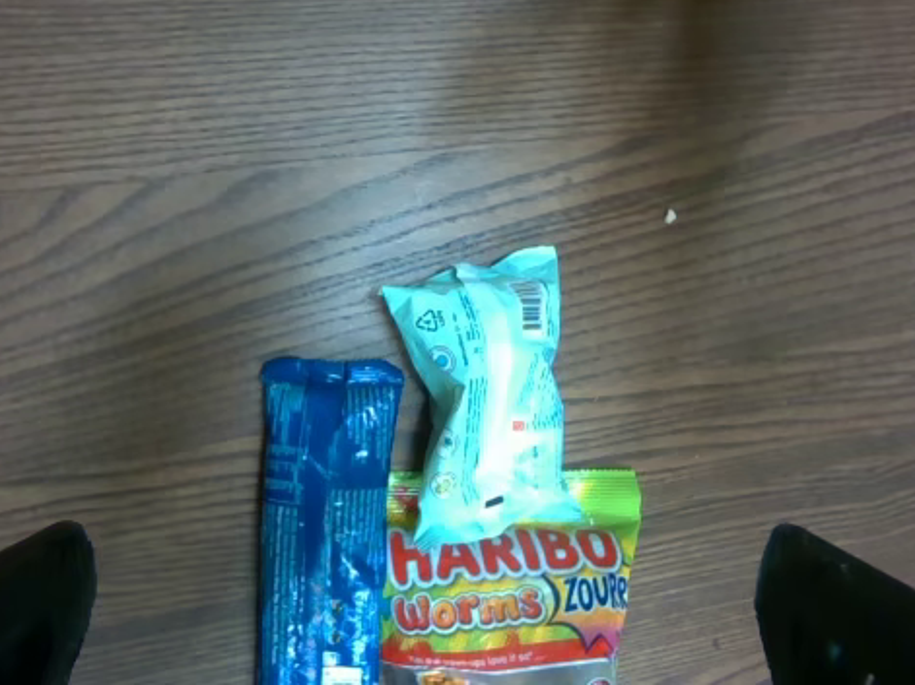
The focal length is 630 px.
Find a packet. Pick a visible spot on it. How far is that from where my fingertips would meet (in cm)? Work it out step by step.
Where the fingertips would meet: at (409, 560), depth ≈ 9.5 cm
Packet: at (333, 400), depth ≈ 27.3 cm
Ahead = object depth − fingertip depth = 27.3 − 9.5 = 17.8 cm
Right of the fingertips ≈ -3.5 cm
Down from the fingertips ≈ -0.6 cm
Straight-line distance = √(ahead² + right² + down²) = √(17.8² + (-3.5)² + (-0.6)²) = 18.2 cm
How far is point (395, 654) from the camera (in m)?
0.279
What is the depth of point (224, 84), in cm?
27.9
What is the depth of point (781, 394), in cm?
33.7
